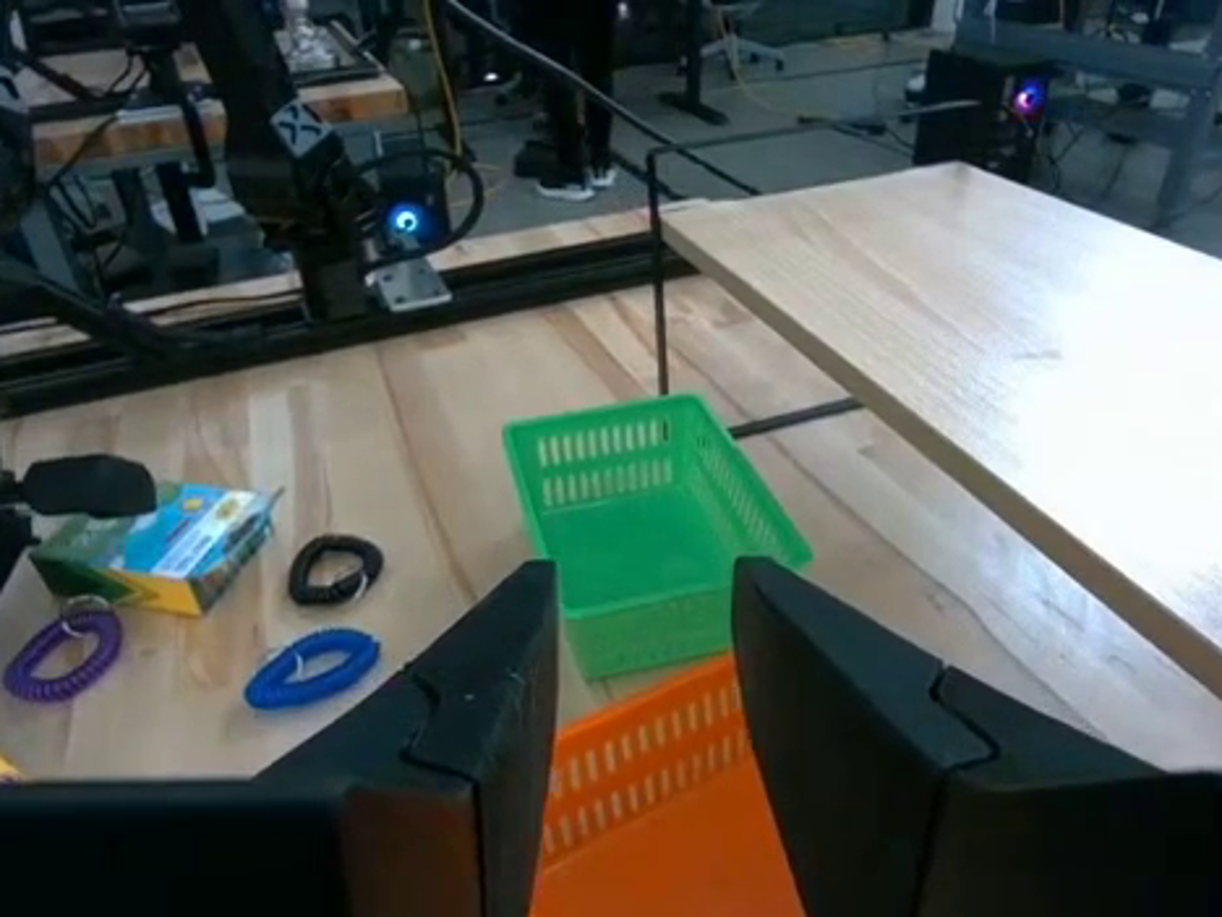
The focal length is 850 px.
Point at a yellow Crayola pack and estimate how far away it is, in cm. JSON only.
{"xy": [157, 560], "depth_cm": 42.9}
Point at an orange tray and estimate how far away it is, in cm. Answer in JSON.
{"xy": [664, 863], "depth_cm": 30.7}
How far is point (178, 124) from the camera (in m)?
1.455
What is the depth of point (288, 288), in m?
0.753
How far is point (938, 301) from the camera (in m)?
0.352
